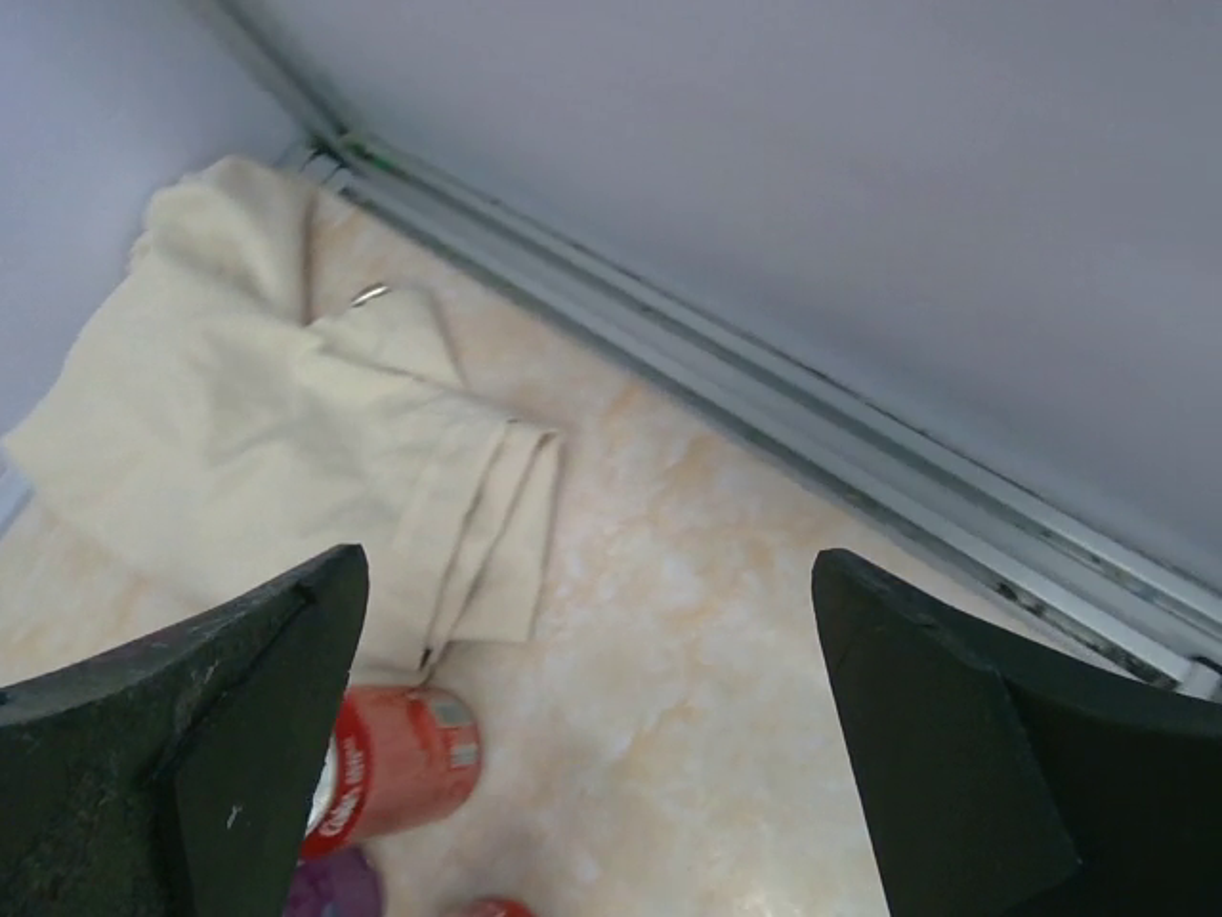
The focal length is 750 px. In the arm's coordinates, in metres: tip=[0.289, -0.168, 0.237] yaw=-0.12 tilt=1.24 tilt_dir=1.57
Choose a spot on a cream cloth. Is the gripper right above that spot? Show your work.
Cream cloth: at (218, 438)
Spot straight below the gripper: (758, 664)
Error right in the picture ≈ -0.279 m
Error up in the picture ≈ 0.124 m
Picture right, in the arm's axes = (cos(yaw), sin(yaw)) = (cos(-0.12), sin(-0.12)) = (0.993, -0.120)
Picture up, in the arm's axes = (-sin(yaw), cos(yaw)) = (0.120, 0.993)
Move = error right × picture right + error up × picture up = -0.279 × (0.993, -0.120) + 0.124 × (0.120, 0.993) = (-0.262, 0.157) m
New position = tip + move = (0.289, -0.168) + (-0.262, 0.157) = (0.027, -0.011) m
Distance to move = √((-0.262)² + 0.157²) = 0.305 m
Lined up (within 0.02 m)? 0.305 ≥ 0.02, so no
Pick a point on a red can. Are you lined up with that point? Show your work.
Red can: at (401, 768)
Spot straight below the gripper: (758, 664)
Error right in the picture ≈ -0.135 m
Error up in the picture ≈ -0.044 m
Picture right, in the arm's axes = (cos(yaw), sin(yaw)) = (cos(-0.12), sin(-0.12)) = (0.993, -0.120)
Picture up, in the arm's axes = (-sin(yaw), cos(yaw)) = (0.120, 0.993)
Move = error right × picture right + error up × picture up = -0.135 × (0.993, -0.120) + (-0.044) × (0.120, 0.993) = (-0.139, -0.027) m
New position = tip + move = (0.289, -0.168) + (-0.139, -0.027) = (0.150, -0.195) m
Distance to move = √((-0.139)² + (-0.027)²) = 0.142 m
Lined up (within 0.02 m)? 0.142 ≥ 0.02, so no
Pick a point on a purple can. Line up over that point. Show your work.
Purple can: at (333, 887)
Spot straight below the gripper: (758, 664)
Error right in the picture ≈ -0.199 m
Error up in the picture ≈ -0.098 m
Picture right, in the arm's axes = (cos(yaw), sin(yaw)) = (cos(-0.12), sin(-0.12)) = (0.993, -0.120)
Picture up, in the arm's axes = (-sin(yaw), cos(yaw)) = (0.120, 0.993)
Move = error right × picture right + error up × picture up = -0.199 × (0.993, -0.120) + (-0.098) × (0.120, 0.993) = (-0.209, -0.073) m
New position = tip + move = (0.289, -0.168) + (-0.209, -0.073) = (0.080, -0.241) m
Distance to move = √((-0.209)² + (-0.073)²) = 0.221 m
Lined up to begin with (within 0.02 m)? 0.221 ≥ 0.02, so no
